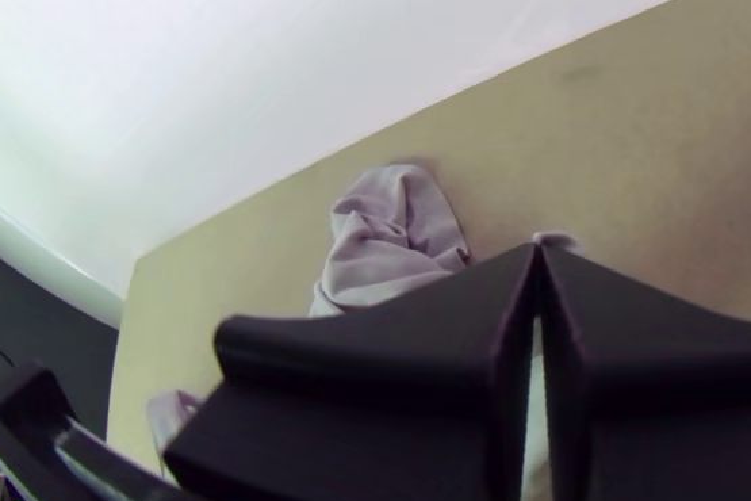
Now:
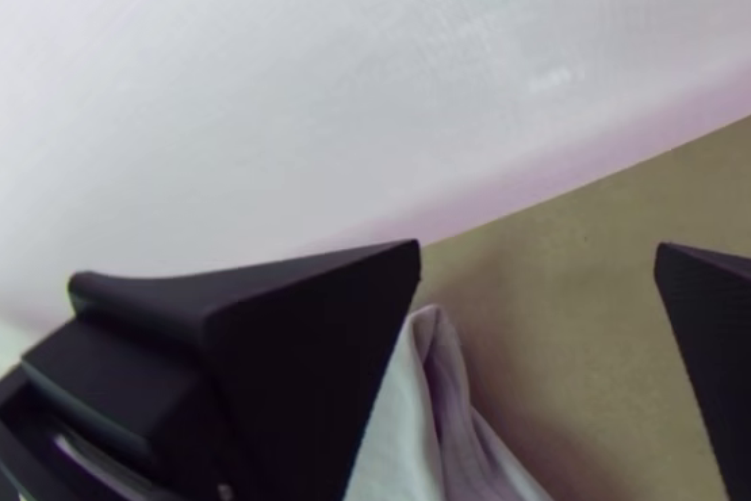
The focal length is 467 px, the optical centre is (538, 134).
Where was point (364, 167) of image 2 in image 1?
[479, 27]
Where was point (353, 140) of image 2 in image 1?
[474, 10]
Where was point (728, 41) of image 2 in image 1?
out of view
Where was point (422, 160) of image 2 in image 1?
[508, 23]
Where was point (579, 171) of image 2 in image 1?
[589, 30]
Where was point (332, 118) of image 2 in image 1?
out of view
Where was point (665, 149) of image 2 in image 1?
[633, 16]
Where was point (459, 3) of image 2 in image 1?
out of view
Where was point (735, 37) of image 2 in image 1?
out of view
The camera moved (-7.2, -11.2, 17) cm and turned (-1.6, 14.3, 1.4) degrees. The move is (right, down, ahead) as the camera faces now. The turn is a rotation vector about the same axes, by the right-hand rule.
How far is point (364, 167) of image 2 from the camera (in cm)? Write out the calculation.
Same point in image 1: (479, 27)
Lens distortion: too large to triangulate
Depth ≈ 18.7 cm
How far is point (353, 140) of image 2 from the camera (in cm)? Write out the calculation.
Same point in image 1: (474, 10)
Lens distortion: too large to triangulate
Depth ≈ 17.6 cm
